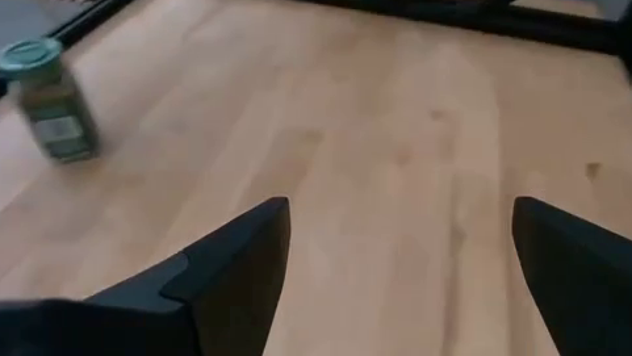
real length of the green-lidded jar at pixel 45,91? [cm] approx. 11.1cm
